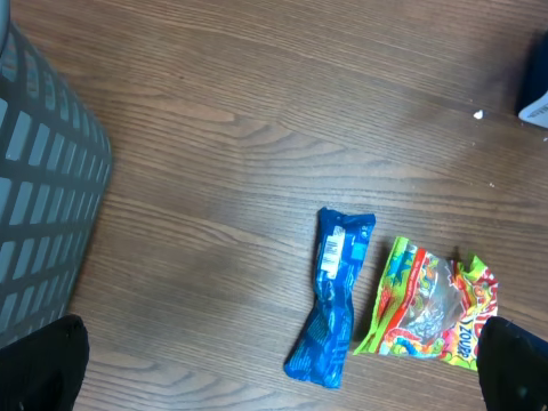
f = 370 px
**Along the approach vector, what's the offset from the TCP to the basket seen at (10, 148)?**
~12.2 cm

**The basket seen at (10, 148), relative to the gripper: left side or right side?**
left

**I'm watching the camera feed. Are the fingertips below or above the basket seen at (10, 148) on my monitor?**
below

